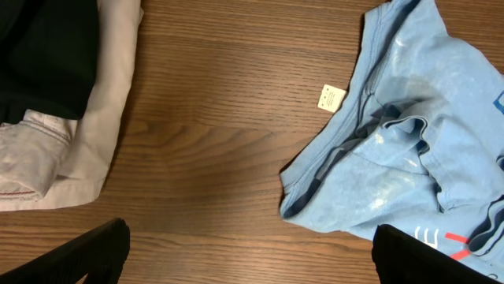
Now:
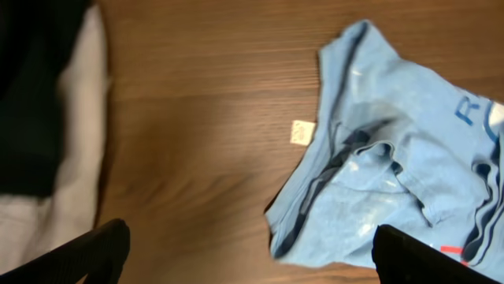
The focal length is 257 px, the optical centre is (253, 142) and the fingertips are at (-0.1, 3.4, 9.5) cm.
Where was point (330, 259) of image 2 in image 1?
[336, 227]
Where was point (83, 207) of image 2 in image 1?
[106, 139]
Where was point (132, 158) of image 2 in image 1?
[157, 97]
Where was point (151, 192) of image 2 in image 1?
[171, 135]
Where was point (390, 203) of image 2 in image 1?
[407, 182]
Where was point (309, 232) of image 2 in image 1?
[321, 197]
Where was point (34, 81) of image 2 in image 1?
out of view
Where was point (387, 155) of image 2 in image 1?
[415, 133]
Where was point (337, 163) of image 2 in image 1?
[362, 135]
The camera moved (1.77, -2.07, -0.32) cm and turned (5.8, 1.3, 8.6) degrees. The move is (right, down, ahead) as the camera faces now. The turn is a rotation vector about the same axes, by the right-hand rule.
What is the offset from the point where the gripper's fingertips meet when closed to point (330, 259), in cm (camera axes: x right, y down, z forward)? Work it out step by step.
In image 1: (336, 227)
Lens distortion: small
Without the rotation = (336, 227) rotated by (-5.8, -1.3, -8.6) degrees = (347, 242)
Shift in x = 347 − 330 = 17 px
Pixels from centre = 347 − 253 = 94 px
Depth = (focal length × move right − pixels from centre × move ahead) / shift = (257 × 1.77 − 94 × (-0.32)) / 17 = (454.89 − (-30.08)) / 17 = 484.97 / 17 = 28.5 cm
Right of the camera ≈ 8.7 cm
Down from the camera ≈ 13.1 cm
Offset = (right, down, depth) − fingertips = (8.7, 13.1, 28.5) − (-0.1, 3.4, 9.5) = (8.8, 9.7, 19.0) cm
Between the fingers? no
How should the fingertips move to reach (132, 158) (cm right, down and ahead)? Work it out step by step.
In image 1: (157, 97)
Lens distortion: small
Without the rotation = (157, 97) rotated by (-5.8, -1.3, -8.6) degrees = (148, 138)
Shift in y = 138 − 158 = -20 px
Pixels from centre = 138 − 142 = -4 px
Depth = (focal length × move down − pixels from centre × move ahead) / shift = (257 × (-2.07) − (-4) × (-0.32)) / (-20) = (-531.99 − 1.28) / (-20) = -533.27 / (-20) = 26.7 cm
Right of the camera = (x − centre x) × depth / focal length = (132 − 253) × 26.7 / 257 = -12.6 cm
Down from the camera = (y − centre y) × depth / focal length = (158 − 142) × 26.7 / 257 = 1.7 cm
Offset = (right, down, depth) − fingertips = (-12.6, 1.7, 26.7) − (-0.1, 3.4, 9.5) = (-12.5, -1.7, 17.2) cm
Between the fingers? no
